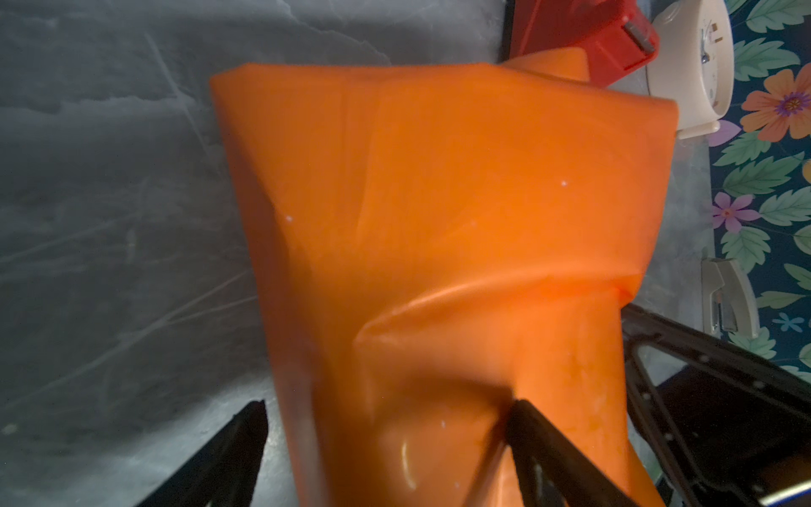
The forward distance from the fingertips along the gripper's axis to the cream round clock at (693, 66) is 26 centimeters.
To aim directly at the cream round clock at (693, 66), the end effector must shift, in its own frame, up.
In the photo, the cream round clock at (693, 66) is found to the right of the gripper.
